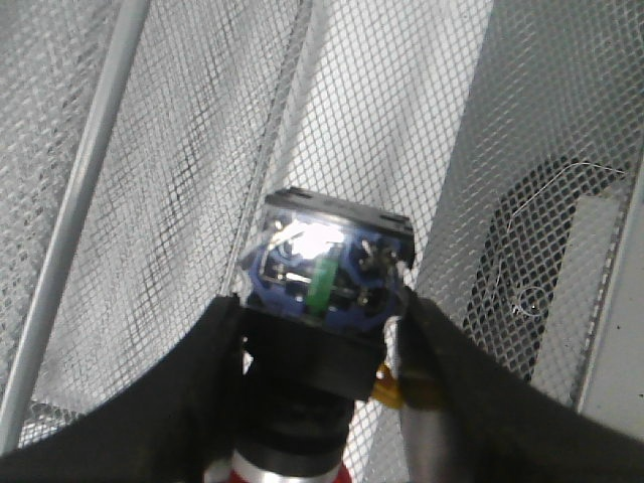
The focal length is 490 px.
Prompt: Under 16 centimeters from the camera, the spot at pixel (420, 160)?
Response: No

Prompt: Which one is closer up, the spot at pixel (501, 378) or the spot at pixel (260, 174)? Tell me briefly.
Response: The spot at pixel (501, 378), it seems.

Prompt: Depth estimate for the spot at pixel (48, 327), please. Answer in cm. A rough figure will do. Tell me briefly.
Response: Close to 14 centimeters.

Prompt: Find the distance between the spot at pixel (420, 160) and the spot at pixel (215, 188). Answer in cm. A rough figure will do. Answer in a sentence.
Response: I'd say 12 centimeters.

Prompt: Find the depth of the spot at pixel (215, 188). Answer in cm. A rough figure will do. Tell me briefly.
Response: About 28 centimeters.

